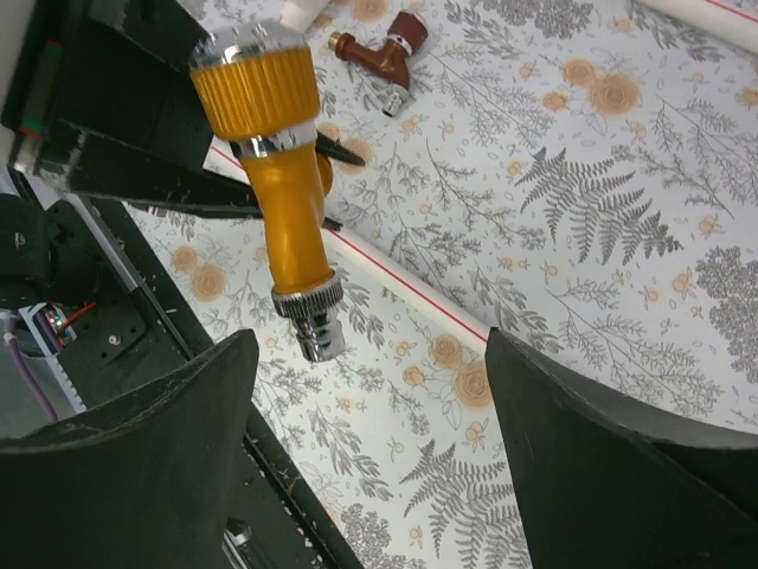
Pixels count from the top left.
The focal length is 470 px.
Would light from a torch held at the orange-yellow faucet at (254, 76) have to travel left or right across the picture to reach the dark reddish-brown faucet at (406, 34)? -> right
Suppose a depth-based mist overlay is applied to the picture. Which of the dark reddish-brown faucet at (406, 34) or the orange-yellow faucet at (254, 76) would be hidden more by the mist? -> the dark reddish-brown faucet
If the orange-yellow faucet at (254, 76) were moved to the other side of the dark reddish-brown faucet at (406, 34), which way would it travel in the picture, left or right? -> right
